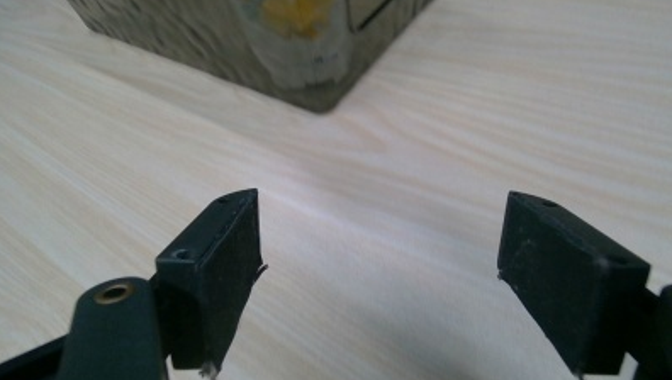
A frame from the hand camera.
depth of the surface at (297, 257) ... 6.5 in
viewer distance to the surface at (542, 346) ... 5.1 in
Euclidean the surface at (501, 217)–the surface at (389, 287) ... 2.3 in
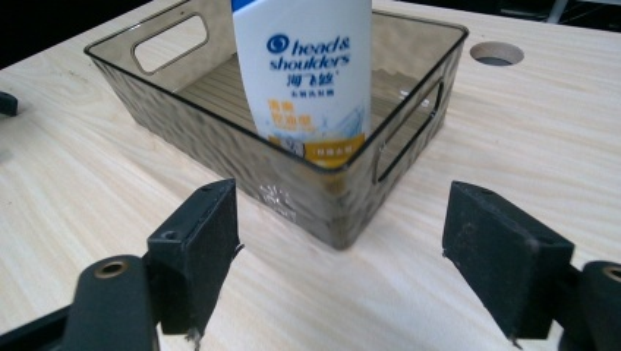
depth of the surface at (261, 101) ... 5.9 in
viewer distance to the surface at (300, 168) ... 6.0 in
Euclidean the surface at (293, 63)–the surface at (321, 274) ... 4.9 in
